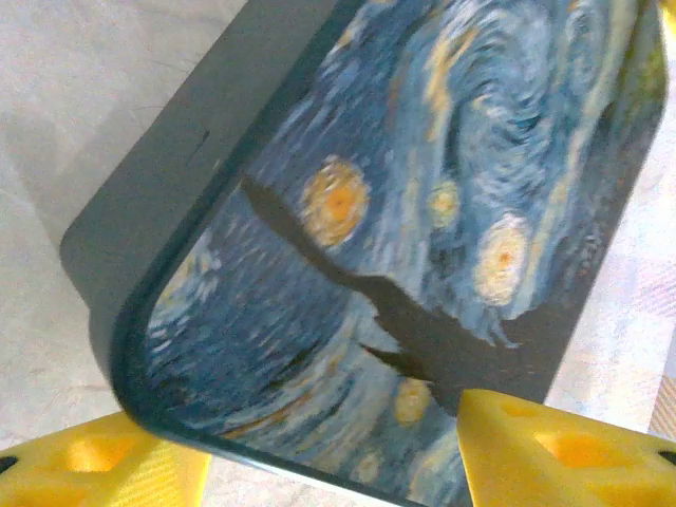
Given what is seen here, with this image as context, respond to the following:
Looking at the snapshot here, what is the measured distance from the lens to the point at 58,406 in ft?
0.364

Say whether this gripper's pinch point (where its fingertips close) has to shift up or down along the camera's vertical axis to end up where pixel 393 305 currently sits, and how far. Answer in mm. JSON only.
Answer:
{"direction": "up", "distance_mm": 24}

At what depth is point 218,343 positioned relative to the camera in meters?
0.066

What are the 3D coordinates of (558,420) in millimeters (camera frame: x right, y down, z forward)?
(40, 30, 73)

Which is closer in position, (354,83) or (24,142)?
(354,83)

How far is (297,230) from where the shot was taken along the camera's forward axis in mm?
71

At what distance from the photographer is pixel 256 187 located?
6.5 cm

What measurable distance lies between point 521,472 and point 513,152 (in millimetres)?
72

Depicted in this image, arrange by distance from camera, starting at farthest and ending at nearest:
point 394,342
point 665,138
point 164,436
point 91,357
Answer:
point 665,138, point 91,357, point 394,342, point 164,436

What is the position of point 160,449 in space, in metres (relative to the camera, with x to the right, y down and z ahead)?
(-0.029, 0.032, 0.068)

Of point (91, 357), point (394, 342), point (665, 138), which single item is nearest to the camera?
point (394, 342)

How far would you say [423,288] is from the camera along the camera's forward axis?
9.4cm

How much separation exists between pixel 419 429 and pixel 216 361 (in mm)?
59

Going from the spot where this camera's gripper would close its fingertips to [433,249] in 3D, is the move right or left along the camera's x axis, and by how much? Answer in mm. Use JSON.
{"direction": "right", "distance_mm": 22}

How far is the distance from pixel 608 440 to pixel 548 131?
0.076 meters

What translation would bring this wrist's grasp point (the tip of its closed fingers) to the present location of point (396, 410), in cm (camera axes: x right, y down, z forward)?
(1.4, 0.1, 0.2)

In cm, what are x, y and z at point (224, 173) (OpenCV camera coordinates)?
(-1.6, -1.2, 6.2)

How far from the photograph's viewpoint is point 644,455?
2.47 inches

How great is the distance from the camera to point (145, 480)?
0.063 m

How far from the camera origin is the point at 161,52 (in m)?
0.113

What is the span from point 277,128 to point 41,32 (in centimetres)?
7.4

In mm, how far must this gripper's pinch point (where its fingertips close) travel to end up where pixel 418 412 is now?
22

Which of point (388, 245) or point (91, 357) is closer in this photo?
point (388, 245)

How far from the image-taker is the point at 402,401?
0.096 meters

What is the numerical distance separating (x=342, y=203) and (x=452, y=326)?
0.156ft

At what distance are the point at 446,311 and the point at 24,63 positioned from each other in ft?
0.375
